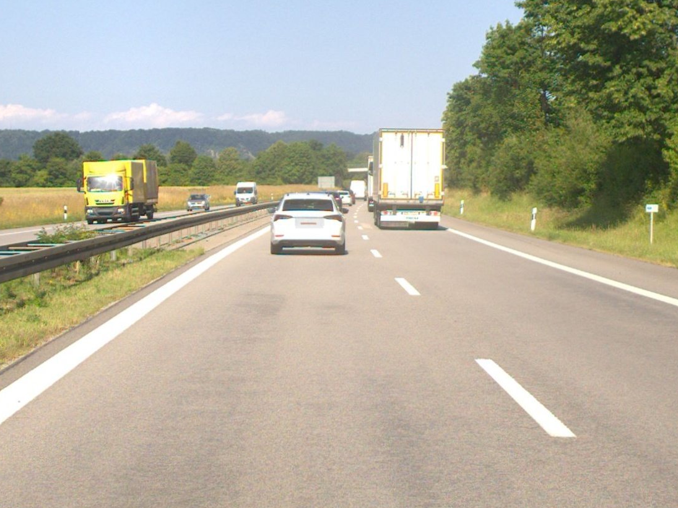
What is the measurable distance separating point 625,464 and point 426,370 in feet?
19.3

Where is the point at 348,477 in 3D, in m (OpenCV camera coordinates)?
(0.05, 1.17, 11.19)

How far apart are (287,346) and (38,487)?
9451 millimetres

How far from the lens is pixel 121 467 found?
11.5 m

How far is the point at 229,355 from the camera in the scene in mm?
18973

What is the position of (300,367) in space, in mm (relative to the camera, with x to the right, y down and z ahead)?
(-322, 955, 17917)

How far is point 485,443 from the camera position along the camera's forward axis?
1280 centimetres

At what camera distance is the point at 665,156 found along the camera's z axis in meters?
77.8

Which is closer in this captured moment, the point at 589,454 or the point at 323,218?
the point at 589,454

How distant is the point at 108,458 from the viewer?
1189cm

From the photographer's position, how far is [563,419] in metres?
14.1

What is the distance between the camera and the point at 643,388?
16541 mm

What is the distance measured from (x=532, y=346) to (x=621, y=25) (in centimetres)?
5446

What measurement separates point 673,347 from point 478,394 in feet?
17.6

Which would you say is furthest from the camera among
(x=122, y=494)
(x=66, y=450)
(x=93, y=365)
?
(x=93, y=365)

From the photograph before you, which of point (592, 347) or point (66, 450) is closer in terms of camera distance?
point (66, 450)

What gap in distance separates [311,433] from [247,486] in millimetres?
2533

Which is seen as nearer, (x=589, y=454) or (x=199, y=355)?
(x=589, y=454)

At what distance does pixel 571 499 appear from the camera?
10499 millimetres

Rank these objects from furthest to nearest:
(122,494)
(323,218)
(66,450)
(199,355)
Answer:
(323,218), (199,355), (66,450), (122,494)

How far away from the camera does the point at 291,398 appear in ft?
50.4

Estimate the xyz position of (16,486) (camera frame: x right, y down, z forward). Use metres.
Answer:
(-1.63, 1.17, 10.72)

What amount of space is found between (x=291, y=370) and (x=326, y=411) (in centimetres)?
307
